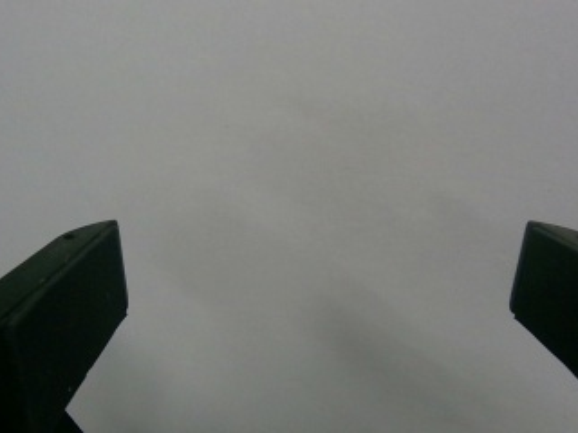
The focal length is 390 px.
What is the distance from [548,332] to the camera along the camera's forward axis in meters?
0.083

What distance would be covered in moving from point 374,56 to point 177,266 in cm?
15.2

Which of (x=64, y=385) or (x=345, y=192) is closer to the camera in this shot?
(x=64, y=385)

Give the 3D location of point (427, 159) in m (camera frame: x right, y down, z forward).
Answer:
(0.065, -0.027, 0.187)

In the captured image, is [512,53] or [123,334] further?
[512,53]

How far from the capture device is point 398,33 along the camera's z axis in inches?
8.75

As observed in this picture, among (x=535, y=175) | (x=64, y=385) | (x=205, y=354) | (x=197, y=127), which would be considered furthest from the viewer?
(x=197, y=127)

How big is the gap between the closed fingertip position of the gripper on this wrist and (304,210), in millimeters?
67

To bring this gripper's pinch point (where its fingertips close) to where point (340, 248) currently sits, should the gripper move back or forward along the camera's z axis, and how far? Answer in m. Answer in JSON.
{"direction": "forward", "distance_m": 0.058}

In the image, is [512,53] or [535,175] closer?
[535,175]

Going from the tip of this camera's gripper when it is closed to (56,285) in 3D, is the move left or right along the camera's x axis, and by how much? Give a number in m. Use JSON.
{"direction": "left", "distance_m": 0.044}

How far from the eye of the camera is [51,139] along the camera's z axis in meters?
0.205

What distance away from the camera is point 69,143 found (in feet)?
0.667

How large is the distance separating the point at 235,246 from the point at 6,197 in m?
0.121

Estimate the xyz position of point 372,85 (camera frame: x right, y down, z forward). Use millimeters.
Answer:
(44, -69, 207)

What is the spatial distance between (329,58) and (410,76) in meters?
0.045

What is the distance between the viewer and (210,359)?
0.509 feet

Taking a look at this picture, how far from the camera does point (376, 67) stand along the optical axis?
21.2 cm

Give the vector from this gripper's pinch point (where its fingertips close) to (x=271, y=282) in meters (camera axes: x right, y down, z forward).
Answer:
(-0.013, 0.021, 0.054)

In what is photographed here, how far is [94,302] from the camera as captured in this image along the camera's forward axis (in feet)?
0.246

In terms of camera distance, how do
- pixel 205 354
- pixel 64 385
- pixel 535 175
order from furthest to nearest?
1. pixel 535 175
2. pixel 205 354
3. pixel 64 385

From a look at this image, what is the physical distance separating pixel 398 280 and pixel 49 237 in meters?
0.159

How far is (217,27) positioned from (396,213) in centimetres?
15.6

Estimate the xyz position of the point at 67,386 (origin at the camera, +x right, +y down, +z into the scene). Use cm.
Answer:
(-3.8, 2.9, 6.5)

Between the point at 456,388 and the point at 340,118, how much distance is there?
13.1 centimetres

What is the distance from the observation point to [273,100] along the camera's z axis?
0.207m

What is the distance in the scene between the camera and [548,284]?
0.268 feet
